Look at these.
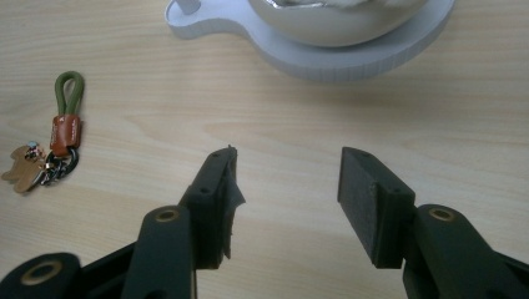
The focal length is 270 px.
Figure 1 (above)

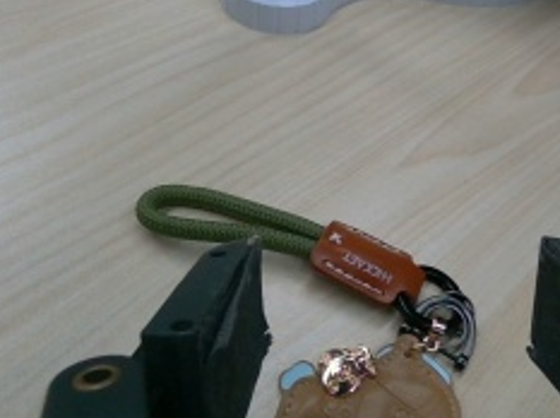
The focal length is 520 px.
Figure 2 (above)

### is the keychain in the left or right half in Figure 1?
left

